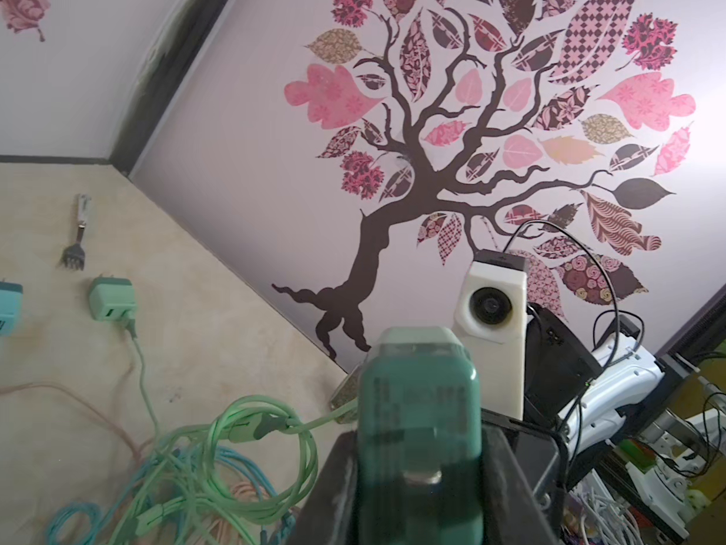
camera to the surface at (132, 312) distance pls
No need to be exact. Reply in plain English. Close to 533 millimetres.
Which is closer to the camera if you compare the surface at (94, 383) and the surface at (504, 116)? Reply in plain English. That's the surface at (94, 383).
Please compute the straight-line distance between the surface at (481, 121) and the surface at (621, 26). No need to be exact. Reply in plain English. They're about 263 millimetres apart.
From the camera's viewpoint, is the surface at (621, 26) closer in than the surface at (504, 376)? No
